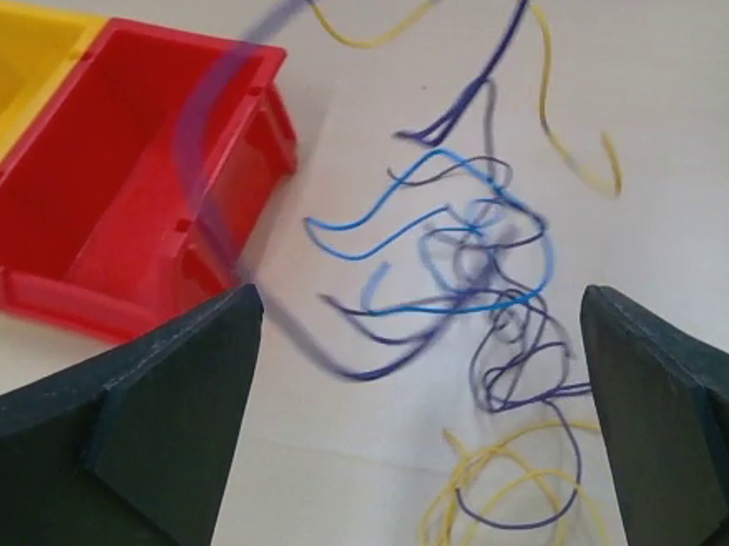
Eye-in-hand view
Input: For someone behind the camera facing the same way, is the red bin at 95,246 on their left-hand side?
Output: yes
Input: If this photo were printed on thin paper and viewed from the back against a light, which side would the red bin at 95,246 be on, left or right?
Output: right
